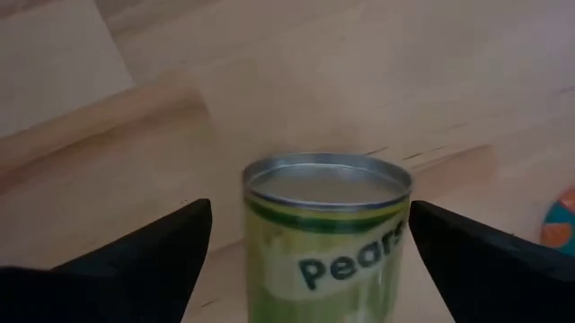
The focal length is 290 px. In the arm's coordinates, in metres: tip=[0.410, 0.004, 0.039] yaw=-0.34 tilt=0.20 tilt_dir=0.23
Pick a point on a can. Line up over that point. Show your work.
Can: at (346, 265)
Spot straight below the gripper: (316, 214)
Gap right in the picture ≈ 0.006 m
Gap up in the picture ≈ -0.012 m
Picture right, in the arm's axes = (cos(yaw), sin(yaw)) = (cos(-0.34), sin(-0.34)) = (0.943, -0.333)
Picture up, in the arm's axes = (-sin(yaw), cos(yaw)) = (0.333, 0.943)
Move = gap right × picture right + gap up × picture up = 0.006 × (0.943, -0.333) + (-0.012) × (0.333, 0.943) = (0.002, -0.013) m
Goal = tip + move = (0.410, 0.004) + (0.002, -0.013) = (0.412, -0.009) m
Length of the move = √(0.002² + (-0.013)²) = 0.013 m
Already lined up (within 0.02 m)? 0.013 < 0.02, so yes
